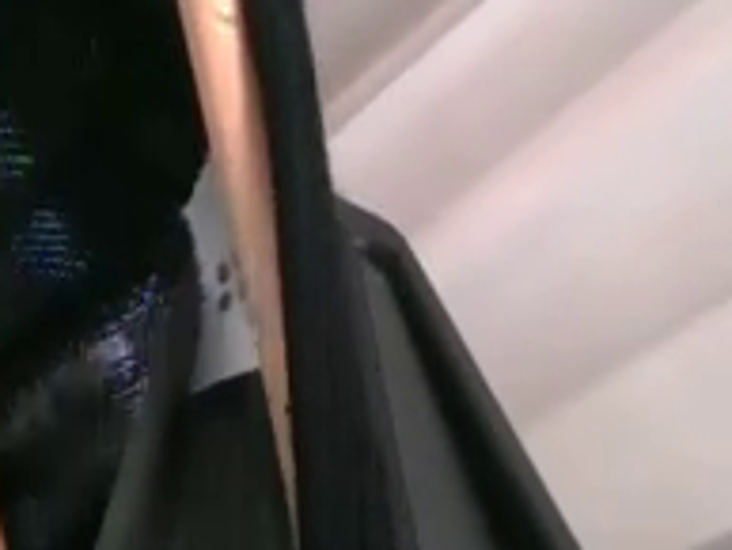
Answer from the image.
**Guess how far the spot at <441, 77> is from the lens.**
116.3 cm

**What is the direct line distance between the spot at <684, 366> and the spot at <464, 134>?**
28.8 cm

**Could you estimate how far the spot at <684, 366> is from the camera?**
105.7 cm

